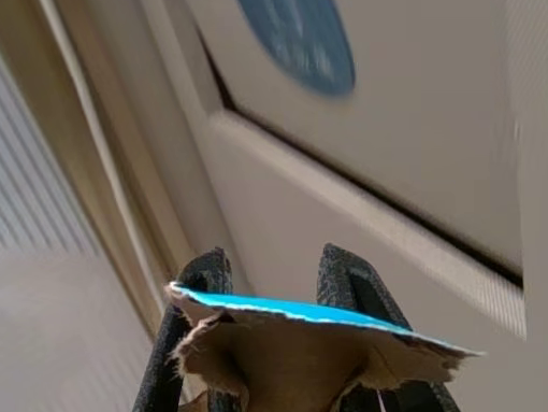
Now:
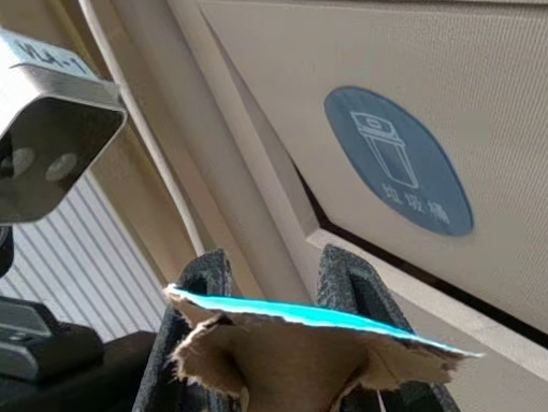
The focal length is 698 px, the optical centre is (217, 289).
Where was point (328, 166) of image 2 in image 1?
[223, 20]
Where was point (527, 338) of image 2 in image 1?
[405, 217]
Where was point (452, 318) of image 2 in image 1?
[336, 198]
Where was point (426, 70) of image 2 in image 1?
out of view
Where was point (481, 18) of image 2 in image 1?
out of view
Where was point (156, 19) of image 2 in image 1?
out of view
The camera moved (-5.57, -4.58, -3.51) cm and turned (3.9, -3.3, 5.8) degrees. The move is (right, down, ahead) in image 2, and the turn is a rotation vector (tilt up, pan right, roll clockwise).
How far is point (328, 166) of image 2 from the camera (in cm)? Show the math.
Match in image 1: (223, 20)
Lens distortion: small
Corrected for the turn = (223, 20) rotated by (-3.9, 3.3, -5.8) degrees = (238, 72)
Parallax in y = 72 - 166 = -94 px
Pixels from centre = 72 - 289 = -217 px
Depth = (focal length * move down - pixels from centre * move ahead) / parallax = (698 * (-4.58) - (-217) * (-3.51)) / (-94) = (-3196.84 - 761.67) / (-94) = -3958.51 / (-94) = 42.1 cm
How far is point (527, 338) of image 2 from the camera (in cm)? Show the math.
Match in image 1: (405, 217)
Lens distortion: small
Corrected for the turn = (405, 217) rotated by (-3.9, 3.3, -5.8) degrees = (442, 243)
Parallax in y = 243 - 338 = -95 px
Pixels from centre = 243 - 289 = -46 px
Depth = (focal length * move down - pixels from centre * move ahead) / parallax = (698 * (-4.58) - (-46) * (-3.51)) / (-95) = (-3196.84 - 161.46) / (-95) = -3358.3 / (-95) = 35.4 cm
